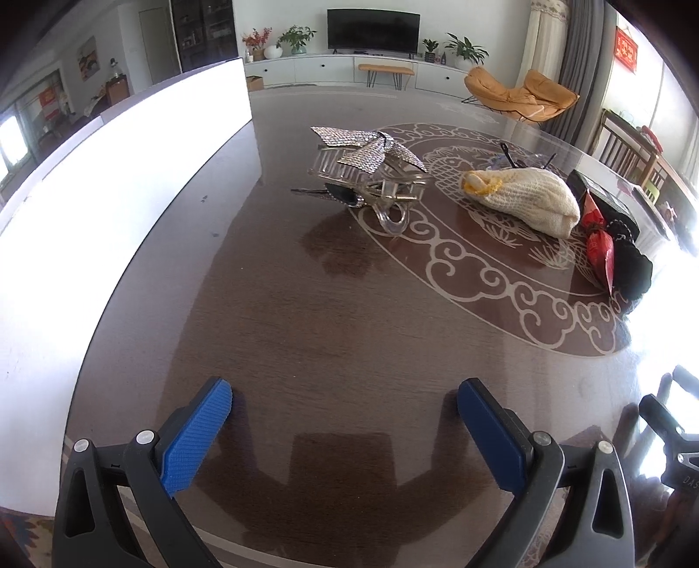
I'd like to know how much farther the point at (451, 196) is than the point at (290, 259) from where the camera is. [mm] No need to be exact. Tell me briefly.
38 millimetres farther.
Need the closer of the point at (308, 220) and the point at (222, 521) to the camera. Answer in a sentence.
It's the point at (222, 521).
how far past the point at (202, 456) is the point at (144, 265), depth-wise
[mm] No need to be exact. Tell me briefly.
82 millimetres.
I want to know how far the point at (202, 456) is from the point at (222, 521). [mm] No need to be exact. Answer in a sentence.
They're about 40 millimetres apart.
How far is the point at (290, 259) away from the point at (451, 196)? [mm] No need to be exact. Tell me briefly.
Roughly 141 millimetres in a straight line.
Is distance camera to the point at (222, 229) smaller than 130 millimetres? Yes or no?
no
